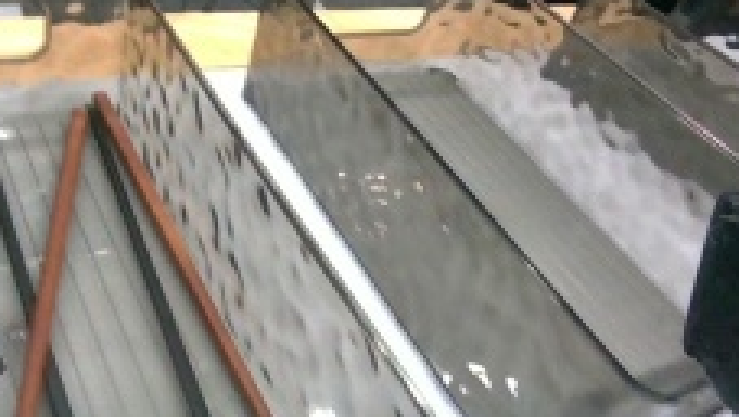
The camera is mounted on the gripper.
camera range to the spot at pixel 408,324 (mm)	295
the spot at pixel 314,268 range from camera (mm)	211
distance camera to the spot at pixel 655,281 (mm)	374
far object the spot at pixel 109,112 vs the spot at pixel 714,255	spot at pixel 109,112
the spot at pixel 109,112 / the spot at pixel 408,324 distance (mm)	170
